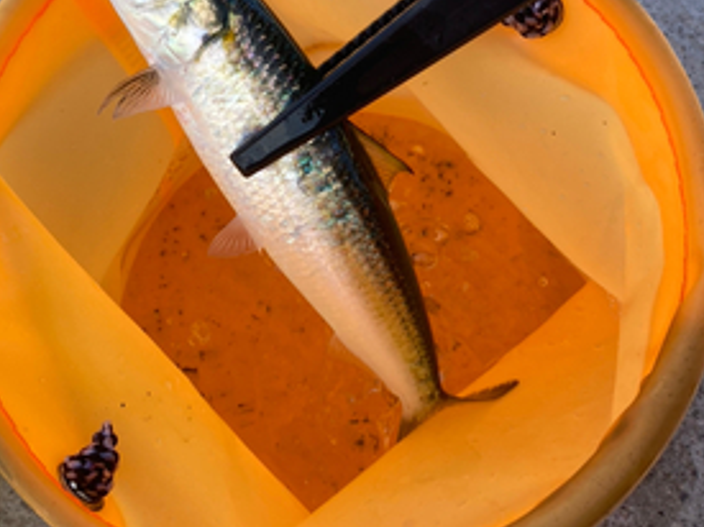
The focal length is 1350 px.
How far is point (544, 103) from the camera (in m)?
0.392
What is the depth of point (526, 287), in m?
0.459
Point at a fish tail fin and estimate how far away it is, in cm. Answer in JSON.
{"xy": [456, 402], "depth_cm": 38.9}
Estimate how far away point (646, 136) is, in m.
0.365
